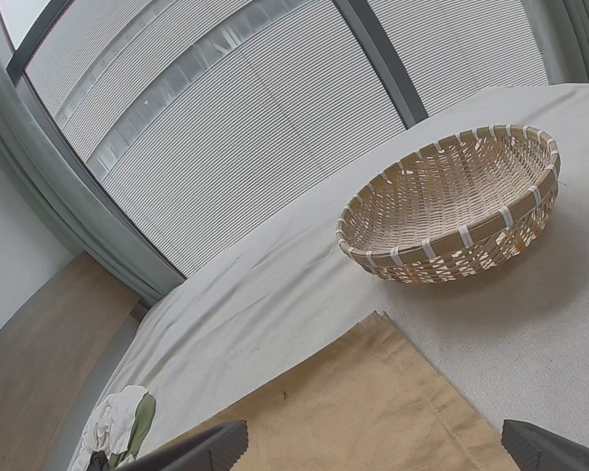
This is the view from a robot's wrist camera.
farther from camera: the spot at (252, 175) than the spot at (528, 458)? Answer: yes
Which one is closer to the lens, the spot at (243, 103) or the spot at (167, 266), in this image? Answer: the spot at (243, 103)
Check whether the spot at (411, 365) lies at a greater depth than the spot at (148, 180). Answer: no
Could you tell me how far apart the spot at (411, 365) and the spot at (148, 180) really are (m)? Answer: about 1.42 meters
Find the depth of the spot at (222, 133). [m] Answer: about 1.22 meters
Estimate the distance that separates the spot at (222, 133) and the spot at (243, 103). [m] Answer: about 0.15 meters
